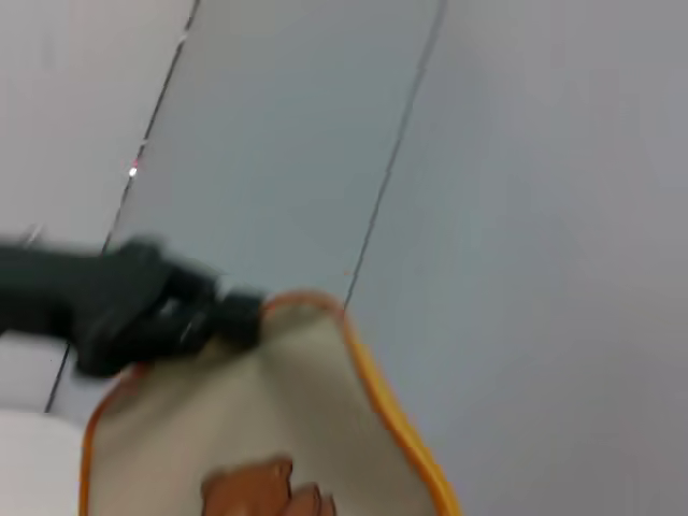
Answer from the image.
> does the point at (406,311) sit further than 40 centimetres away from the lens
Yes.
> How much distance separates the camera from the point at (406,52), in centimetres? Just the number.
74.0
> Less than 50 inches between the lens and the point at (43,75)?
Yes.
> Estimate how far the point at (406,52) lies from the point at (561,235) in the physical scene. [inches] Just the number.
11.3
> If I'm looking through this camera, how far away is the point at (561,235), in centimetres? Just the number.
59.6
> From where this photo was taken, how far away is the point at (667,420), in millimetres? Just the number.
523
